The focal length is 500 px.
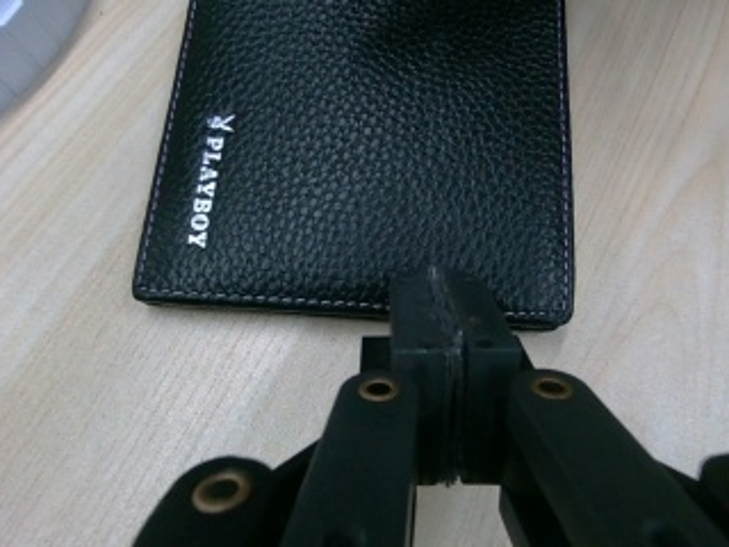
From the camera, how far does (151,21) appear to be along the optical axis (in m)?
0.146

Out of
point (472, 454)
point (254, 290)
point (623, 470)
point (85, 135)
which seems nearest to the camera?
point (623, 470)

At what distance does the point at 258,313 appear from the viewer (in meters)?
0.118

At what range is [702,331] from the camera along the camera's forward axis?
115 millimetres

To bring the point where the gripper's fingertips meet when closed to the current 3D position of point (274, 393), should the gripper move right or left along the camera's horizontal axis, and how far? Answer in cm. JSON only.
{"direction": "left", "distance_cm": 3.7}

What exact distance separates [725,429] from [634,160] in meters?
0.071

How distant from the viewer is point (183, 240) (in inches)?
4.47

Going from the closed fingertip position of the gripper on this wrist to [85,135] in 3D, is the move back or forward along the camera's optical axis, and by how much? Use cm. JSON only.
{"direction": "forward", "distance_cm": 2.2}

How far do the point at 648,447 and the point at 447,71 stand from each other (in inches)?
4.04

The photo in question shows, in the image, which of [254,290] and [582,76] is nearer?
[254,290]

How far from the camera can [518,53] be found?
0.420ft

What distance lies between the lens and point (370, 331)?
11.6 centimetres

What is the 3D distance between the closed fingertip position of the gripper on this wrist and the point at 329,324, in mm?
25

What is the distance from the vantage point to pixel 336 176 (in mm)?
118

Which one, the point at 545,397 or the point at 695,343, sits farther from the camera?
the point at 695,343

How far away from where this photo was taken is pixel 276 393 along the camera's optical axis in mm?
113

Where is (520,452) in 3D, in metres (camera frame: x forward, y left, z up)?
(0.067, -0.022, -0.025)

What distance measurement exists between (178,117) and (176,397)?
0.219 feet

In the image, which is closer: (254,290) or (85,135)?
(254,290)

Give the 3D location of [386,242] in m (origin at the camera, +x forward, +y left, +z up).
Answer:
(0.114, -0.005, 0.007)

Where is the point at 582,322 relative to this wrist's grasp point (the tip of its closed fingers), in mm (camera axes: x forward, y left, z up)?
(4, -36, -4)

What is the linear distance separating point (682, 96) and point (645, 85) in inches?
0.43

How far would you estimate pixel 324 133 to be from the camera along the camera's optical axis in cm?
12.2

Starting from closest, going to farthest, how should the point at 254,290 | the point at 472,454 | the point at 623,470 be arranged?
the point at 623,470
the point at 472,454
the point at 254,290

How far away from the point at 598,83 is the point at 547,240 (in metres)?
0.059

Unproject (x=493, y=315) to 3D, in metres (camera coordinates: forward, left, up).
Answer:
(0.080, -0.021, -0.007)

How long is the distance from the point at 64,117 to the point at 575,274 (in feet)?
0.459
